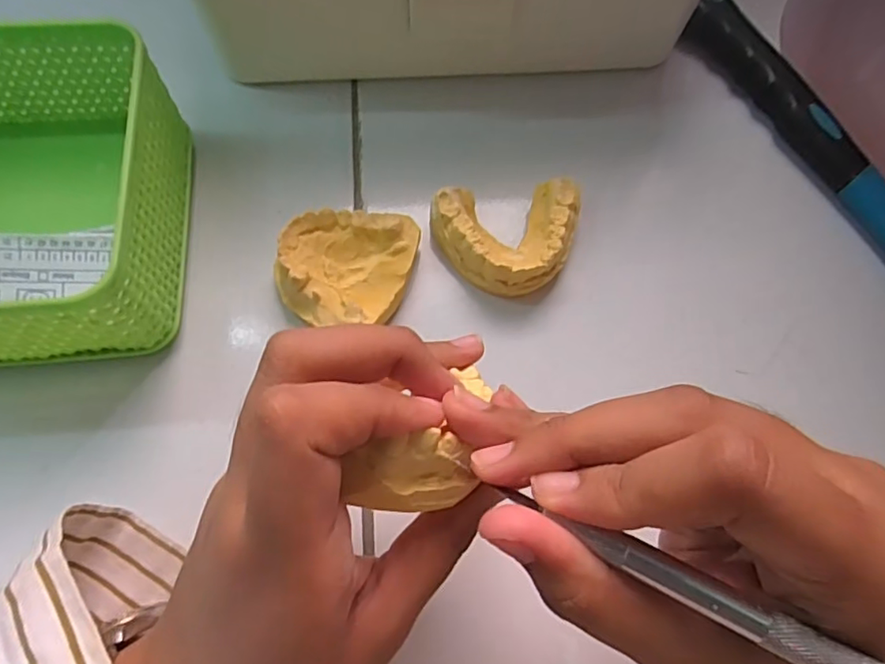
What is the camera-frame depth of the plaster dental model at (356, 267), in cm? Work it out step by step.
Edges: (273, 266), (414, 266)
True span across the view ≈ 6.4 cm
Apparent span = 414 − 273 = 141 px
Focal length ≈ 570 px
Distance = focal length × true span / apparent span = 570 × 6.4 / 141 = 25.9 cm
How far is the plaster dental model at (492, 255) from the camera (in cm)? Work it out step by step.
Edges: (430, 226), (576, 226)
True span across the view ≈ 7.0 cm
Apparent span = 576 − 430 = 146 px
Distance = focal length × true span / apparent span = 570 × 7.0 / 146 = 27.3 cm
